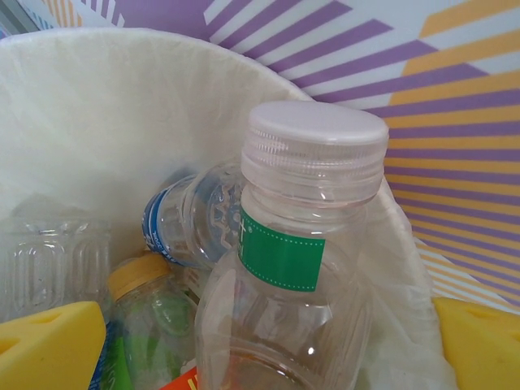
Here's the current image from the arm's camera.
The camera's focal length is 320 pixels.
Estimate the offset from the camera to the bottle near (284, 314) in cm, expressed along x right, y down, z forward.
[0.9, 3.9, 10.3]

